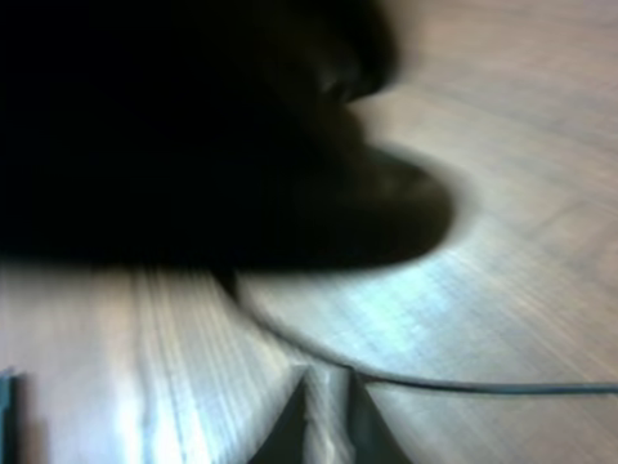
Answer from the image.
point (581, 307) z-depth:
0.241 meters
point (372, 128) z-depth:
0.423 meters
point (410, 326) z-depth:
0.279 meters
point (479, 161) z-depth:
0.341 meters
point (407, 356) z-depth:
0.268 meters
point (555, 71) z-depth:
0.369 meters
